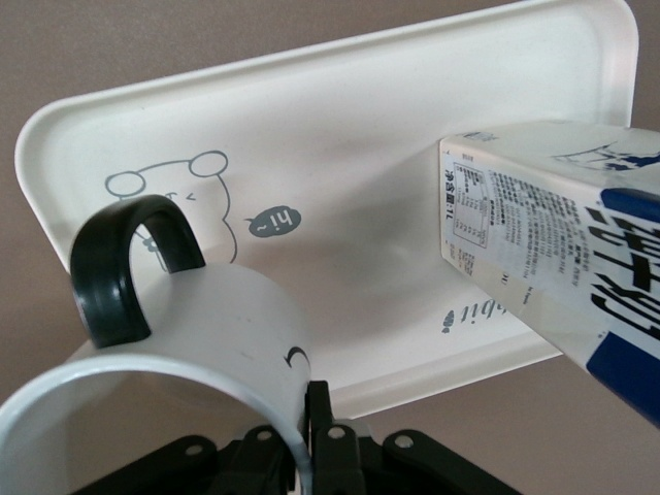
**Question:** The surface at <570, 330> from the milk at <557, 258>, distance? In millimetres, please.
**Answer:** 29 millimeters

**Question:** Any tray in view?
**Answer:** Yep

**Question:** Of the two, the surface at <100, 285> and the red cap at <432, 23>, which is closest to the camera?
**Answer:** I don't see a red cap.

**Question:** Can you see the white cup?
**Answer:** Yep

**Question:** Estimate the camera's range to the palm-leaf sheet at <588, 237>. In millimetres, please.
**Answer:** I can't find the palm-leaf sheet in this picture.

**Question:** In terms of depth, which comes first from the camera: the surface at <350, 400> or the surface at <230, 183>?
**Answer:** The surface at <230, 183>

